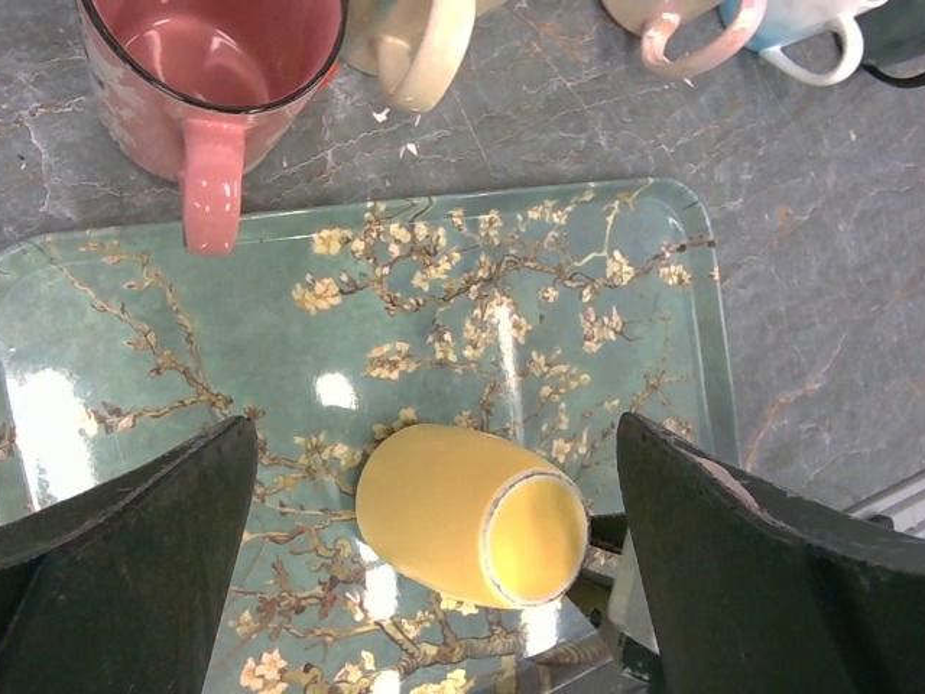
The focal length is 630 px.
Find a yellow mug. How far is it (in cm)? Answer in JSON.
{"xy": [471, 521], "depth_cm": 25.4}
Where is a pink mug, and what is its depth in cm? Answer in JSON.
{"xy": [208, 65], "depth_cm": 30.3}
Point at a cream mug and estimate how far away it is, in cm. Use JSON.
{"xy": [416, 57], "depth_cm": 23.8}
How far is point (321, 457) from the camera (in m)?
0.333
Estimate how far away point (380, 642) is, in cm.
34.8
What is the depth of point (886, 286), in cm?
57.7
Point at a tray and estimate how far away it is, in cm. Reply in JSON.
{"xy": [506, 311], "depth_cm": 38.4}
